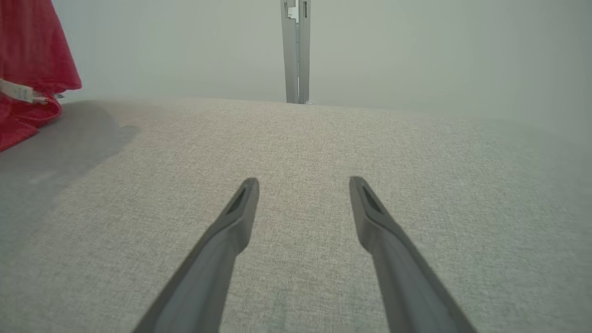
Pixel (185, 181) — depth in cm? 23.3 cm
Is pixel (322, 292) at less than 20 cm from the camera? Yes
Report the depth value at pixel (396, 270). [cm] 6.6 cm
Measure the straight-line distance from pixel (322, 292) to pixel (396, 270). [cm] 10.1 cm
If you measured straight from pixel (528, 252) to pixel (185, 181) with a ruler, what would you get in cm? 30.8 cm
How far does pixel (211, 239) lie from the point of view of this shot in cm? 7.5 cm
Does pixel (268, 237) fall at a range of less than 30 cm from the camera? Yes
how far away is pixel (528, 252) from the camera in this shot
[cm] 17.0 cm
